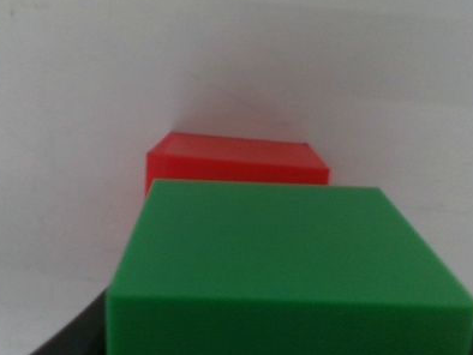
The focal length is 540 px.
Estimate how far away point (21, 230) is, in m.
0.201
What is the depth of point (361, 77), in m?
0.187
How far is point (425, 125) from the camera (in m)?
0.190
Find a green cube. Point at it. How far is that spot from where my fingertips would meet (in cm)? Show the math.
Where the fingertips would meet: at (262, 314), depth ≈ 11.9 cm
Green cube: at (283, 287), depth ≈ 8.5 cm
Ahead = object depth − fingertip depth = 8.5 − 11.9 = -3.4 cm
Right of the fingertips ≈ 0.2 cm
Down from the fingertips ≈ -1.3 cm
Total distance = √(ahead² + right² + down²) = √((-3.4)² + 0.2² + (-1.3)²) = 3.6 cm
